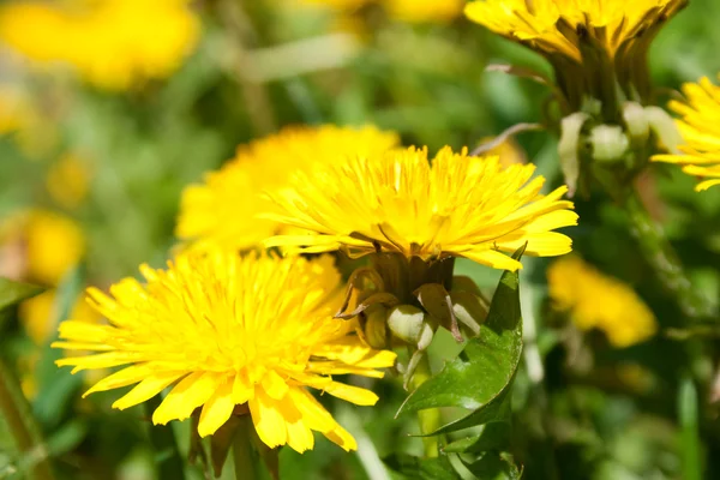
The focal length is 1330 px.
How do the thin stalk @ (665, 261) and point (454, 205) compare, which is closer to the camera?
Point (454, 205).

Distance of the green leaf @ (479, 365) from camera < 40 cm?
Yes.

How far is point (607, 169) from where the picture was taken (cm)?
About 16.2 cm.

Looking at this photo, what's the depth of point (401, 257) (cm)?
About 14.6 cm.

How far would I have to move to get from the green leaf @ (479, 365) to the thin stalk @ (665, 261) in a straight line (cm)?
About 4.0 cm.

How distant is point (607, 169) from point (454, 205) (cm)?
About 2.9 cm.

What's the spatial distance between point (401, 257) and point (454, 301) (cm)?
About 0.8 cm.

